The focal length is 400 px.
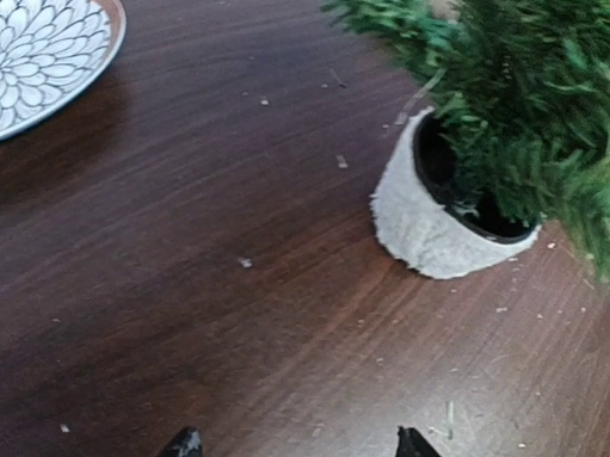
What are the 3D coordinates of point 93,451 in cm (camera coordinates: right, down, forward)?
(-10.2, 10.7, 15.5)

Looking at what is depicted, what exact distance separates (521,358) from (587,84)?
0.218 meters

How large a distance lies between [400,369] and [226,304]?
0.107 meters

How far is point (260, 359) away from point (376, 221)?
0.117m

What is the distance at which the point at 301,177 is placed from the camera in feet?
0.874

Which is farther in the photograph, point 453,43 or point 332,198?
point 332,198

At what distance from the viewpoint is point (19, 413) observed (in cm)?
15.0

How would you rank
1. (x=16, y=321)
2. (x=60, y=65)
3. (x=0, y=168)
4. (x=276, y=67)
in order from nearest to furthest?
(x=16, y=321), (x=0, y=168), (x=60, y=65), (x=276, y=67)

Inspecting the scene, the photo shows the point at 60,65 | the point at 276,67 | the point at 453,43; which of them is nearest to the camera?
the point at 453,43

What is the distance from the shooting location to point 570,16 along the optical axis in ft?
0.290

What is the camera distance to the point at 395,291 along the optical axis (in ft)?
0.802

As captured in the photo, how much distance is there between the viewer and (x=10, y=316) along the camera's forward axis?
171 mm

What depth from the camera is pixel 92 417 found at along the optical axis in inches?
6.41

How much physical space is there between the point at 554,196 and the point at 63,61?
1.048 ft

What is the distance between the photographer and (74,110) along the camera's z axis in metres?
0.243

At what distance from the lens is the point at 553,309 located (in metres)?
0.278

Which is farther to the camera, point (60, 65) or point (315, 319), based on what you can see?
point (60, 65)

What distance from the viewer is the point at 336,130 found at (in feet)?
0.976

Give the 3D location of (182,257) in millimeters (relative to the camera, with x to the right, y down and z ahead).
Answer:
(-69, 16, 217)

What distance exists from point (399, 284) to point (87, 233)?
191mm

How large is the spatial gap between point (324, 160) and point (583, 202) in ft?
0.637

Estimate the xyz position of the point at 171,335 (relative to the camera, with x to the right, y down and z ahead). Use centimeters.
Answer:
(-6.9, 5.5, 19.4)

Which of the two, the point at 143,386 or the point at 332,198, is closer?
the point at 143,386
